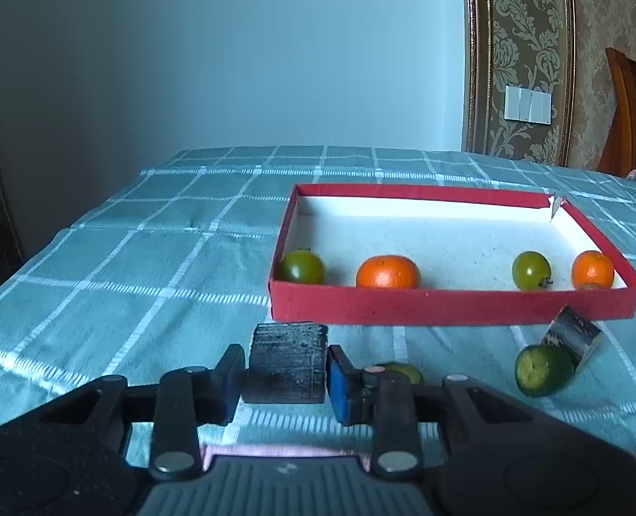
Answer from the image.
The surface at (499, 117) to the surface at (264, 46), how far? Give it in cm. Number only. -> 61.0
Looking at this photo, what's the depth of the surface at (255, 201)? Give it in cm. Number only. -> 45.5
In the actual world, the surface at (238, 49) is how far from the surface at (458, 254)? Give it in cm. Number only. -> 70.0
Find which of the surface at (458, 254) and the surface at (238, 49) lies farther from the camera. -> surface at (238, 49)
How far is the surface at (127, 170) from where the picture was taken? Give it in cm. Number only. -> 83.2
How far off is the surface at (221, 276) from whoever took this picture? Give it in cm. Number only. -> 31.2
